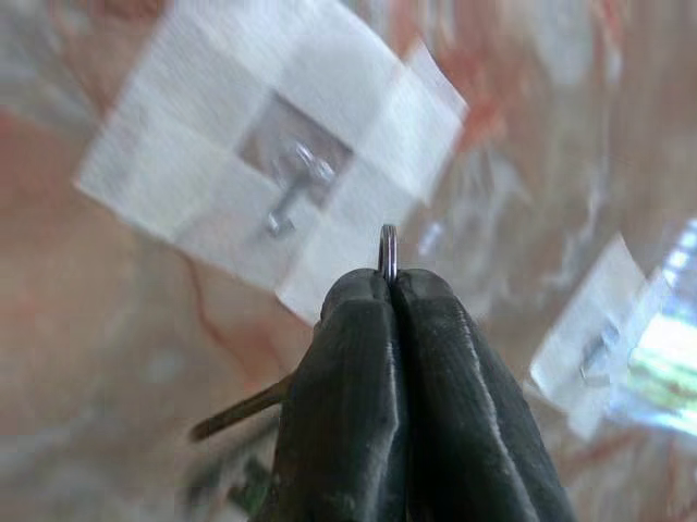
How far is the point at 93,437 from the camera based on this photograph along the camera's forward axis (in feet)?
0.488

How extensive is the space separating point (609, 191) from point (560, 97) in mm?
73

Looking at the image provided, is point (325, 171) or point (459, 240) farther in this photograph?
point (459, 240)

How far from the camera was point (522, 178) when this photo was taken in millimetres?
202

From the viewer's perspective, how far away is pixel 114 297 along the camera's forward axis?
136mm

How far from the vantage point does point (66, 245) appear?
12.5cm

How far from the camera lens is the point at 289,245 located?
0.519 feet

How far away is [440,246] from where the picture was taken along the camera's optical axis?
7.54 inches

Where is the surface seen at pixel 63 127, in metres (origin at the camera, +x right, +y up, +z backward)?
(-0.075, 0.035, -0.115)

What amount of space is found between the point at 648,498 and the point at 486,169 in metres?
0.361

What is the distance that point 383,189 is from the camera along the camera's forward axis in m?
0.168

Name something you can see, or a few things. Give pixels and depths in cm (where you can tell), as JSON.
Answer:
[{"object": "key ring", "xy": [388, 251]}, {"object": "taped hook", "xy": [285, 195], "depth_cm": 15.0}]

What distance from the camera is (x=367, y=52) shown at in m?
0.147

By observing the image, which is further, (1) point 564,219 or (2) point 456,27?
(1) point 564,219

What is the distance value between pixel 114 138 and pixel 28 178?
2.4cm

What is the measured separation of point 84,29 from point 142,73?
1.6cm

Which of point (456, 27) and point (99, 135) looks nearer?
point (99, 135)

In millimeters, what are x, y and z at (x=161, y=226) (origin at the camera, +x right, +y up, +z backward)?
(-58, 10, -135)
